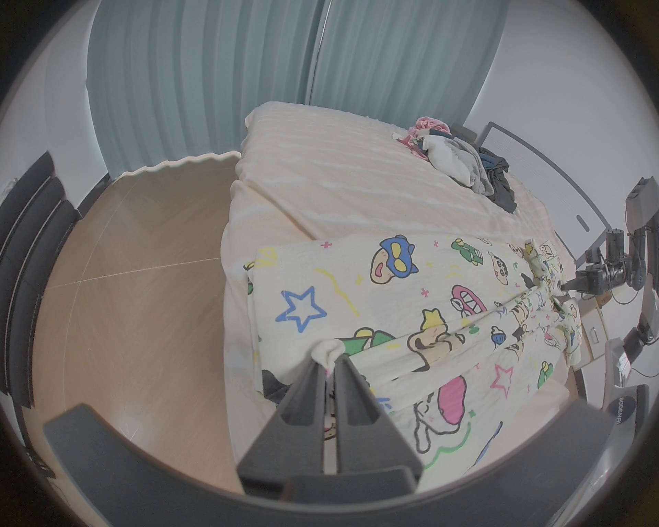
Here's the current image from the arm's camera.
Depth of pixel (353, 155) minus depth of pixel (247, 332)? Use cm.
23.1
For this image, determine the depth of pixel (244, 114). Use cm.
96.4
For this image, determine the depth of pixel (337, 178). Use cm.
25.5
What's the camera depth reading for pixel (407, 292)? Use cm.
12.2
Check if pixel (401, 180) is closer to camera than pixel (218, 139). Yes or no?
yes
